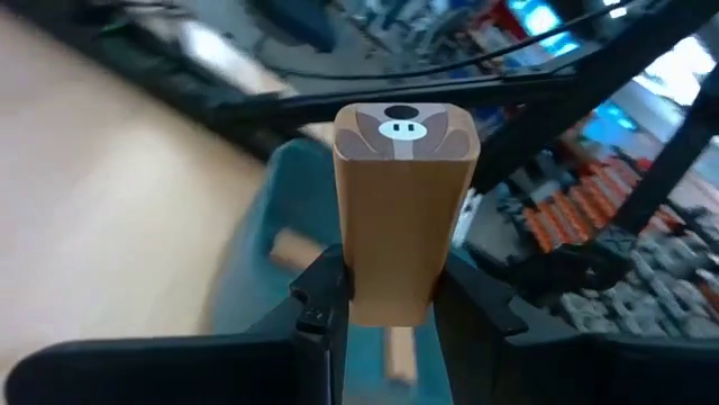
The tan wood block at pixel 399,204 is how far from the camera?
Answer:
78 millimetres
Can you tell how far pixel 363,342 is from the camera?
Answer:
285 millimetres
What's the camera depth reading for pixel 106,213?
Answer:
216 millimetres
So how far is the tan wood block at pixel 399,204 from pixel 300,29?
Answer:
1883 millimetres
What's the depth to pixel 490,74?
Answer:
309 millimetres
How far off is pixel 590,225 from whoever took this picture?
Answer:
2866 millimetres
